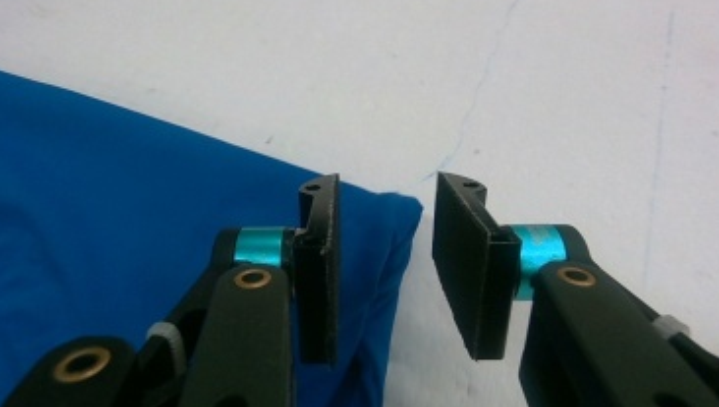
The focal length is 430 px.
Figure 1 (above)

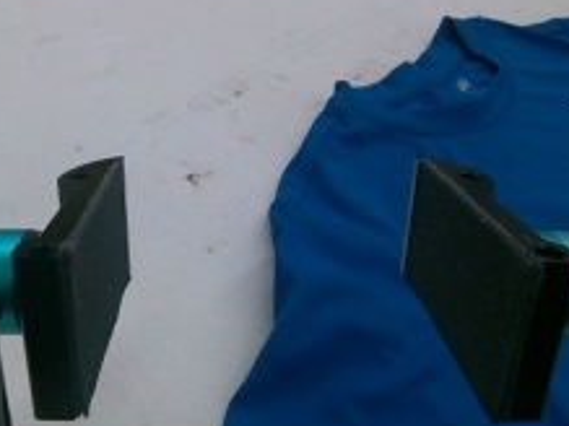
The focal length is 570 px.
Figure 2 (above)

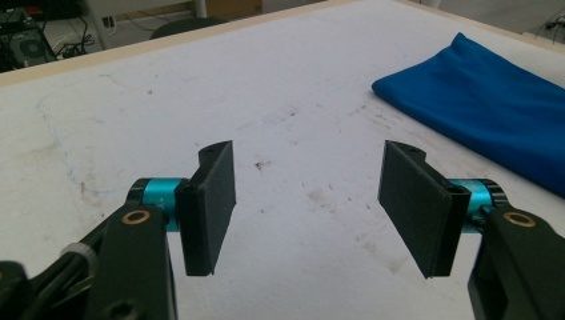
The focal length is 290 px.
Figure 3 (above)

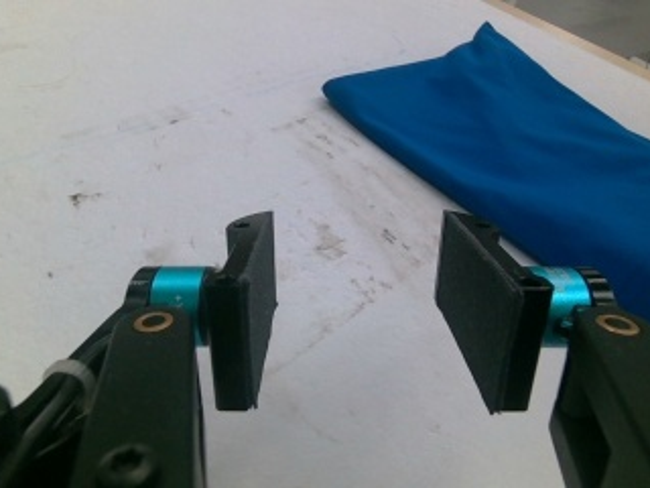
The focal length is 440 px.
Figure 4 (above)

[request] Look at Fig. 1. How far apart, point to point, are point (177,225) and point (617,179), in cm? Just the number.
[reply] 16.4
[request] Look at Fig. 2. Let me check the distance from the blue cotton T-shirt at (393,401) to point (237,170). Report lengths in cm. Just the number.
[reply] 12.4
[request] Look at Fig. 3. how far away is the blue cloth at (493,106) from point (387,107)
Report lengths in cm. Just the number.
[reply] 11.3
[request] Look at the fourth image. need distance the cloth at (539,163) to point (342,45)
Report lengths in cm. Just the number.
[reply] 18.3
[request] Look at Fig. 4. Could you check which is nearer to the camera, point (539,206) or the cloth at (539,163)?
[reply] point (539,206)
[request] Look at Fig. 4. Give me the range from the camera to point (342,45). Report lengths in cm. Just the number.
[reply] 35.9
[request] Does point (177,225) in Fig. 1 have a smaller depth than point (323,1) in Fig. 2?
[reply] yes
